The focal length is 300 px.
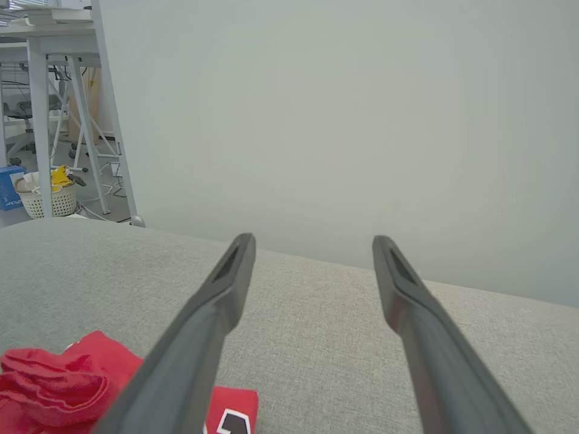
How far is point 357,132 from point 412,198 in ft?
0.574

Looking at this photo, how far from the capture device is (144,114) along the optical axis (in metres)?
0.763

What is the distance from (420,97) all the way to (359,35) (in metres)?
0.158

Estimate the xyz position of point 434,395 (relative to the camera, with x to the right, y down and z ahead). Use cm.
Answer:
(3.0, 3.7, 5.9)

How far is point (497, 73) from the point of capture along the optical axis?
47.0 centimetres

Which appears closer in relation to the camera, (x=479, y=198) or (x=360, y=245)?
(x=479, y=198)

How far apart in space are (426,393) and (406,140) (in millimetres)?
563

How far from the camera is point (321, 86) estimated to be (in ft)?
1.903

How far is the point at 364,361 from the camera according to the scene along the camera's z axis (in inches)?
11.38

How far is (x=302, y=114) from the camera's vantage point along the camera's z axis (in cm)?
61.3

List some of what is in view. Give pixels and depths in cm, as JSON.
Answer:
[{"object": "garment", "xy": [57, 380], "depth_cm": 19.3}]

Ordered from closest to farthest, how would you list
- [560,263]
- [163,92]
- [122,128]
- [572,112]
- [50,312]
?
[50,312] < [572,112] < [560,263] < [163,92] < [122,128]

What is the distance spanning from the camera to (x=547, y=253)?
1.772 ft

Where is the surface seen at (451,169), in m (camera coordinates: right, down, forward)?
(0.306, -0.091, 0.548)

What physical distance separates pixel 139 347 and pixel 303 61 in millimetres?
544

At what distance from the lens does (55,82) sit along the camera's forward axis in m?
2.497

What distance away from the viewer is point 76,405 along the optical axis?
18.5 cm

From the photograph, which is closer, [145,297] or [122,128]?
[145,297]
